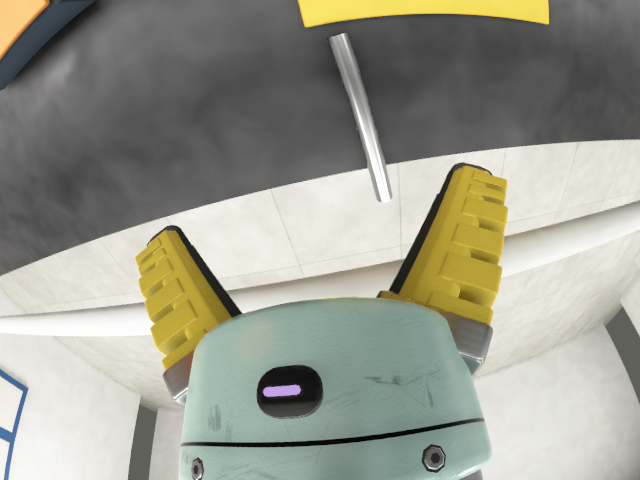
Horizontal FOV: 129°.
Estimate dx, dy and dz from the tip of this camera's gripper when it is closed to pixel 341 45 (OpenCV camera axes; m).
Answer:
(0.017, -0.124, 0.043)

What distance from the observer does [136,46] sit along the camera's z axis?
15.3cm

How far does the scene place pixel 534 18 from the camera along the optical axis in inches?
5.44

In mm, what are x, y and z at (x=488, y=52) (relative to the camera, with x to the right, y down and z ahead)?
(140, -156, 170)

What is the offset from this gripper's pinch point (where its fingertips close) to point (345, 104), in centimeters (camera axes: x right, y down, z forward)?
(2.2, -9.9, 8.8)

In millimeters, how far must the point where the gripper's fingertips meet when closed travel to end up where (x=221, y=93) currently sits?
150

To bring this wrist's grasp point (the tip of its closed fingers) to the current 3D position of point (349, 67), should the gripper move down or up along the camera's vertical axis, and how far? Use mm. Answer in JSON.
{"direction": "up", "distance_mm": 112}

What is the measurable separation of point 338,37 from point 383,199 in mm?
145

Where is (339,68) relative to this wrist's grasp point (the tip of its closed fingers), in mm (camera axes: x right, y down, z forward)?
(16, -114, 58)

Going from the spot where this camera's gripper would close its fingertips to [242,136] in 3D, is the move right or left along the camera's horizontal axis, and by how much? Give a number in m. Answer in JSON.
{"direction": "left", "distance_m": 0.062}

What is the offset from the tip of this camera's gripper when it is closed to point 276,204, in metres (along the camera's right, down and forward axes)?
(-0.208, -0.163, 1.231)

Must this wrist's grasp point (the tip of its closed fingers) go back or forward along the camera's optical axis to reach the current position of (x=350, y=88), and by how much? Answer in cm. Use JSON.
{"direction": "forward", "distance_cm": 6.6}

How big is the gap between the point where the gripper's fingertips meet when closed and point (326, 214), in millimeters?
1296

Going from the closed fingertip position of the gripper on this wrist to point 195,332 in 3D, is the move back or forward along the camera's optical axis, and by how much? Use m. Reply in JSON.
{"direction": "back", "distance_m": 0.050}

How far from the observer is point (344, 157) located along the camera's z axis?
0.782ft

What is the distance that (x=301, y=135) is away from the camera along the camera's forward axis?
0.223 meters

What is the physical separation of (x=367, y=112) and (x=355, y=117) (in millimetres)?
10

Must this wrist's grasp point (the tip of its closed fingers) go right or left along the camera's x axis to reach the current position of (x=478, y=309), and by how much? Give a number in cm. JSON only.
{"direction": "right", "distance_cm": 3.7}

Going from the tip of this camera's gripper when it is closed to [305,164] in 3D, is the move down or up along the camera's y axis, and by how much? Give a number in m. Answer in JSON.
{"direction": "up", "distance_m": 0.058}
